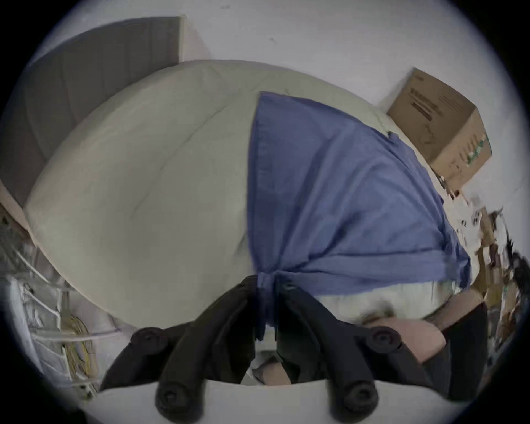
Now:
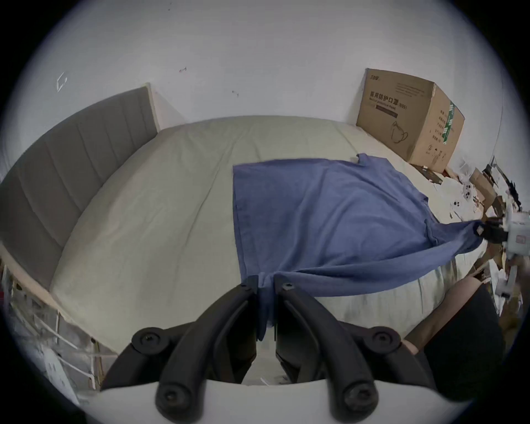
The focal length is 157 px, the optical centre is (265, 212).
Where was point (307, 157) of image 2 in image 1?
[339, 113]
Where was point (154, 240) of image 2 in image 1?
[142, 141]
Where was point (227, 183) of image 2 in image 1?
[249, 103]
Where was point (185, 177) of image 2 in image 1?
[200, 92]
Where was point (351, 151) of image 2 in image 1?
[381, 129]
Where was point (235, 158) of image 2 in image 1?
[263, 89]
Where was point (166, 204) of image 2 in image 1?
[170, 110]
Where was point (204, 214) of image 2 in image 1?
[215, 122]
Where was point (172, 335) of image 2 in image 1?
on the gripper
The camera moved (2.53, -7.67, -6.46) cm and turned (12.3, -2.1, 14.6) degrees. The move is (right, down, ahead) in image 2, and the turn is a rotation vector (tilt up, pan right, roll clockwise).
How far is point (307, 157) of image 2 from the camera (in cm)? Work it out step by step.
In image 1: (339, 113)
Lens distortion: too large to triangulate
Depth ≈ 49.2 cm
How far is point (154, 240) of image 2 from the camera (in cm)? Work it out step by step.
In image 1: (142, 141)
Lens distortion: too large to triangulate
Depth ≈ 26.5 cm
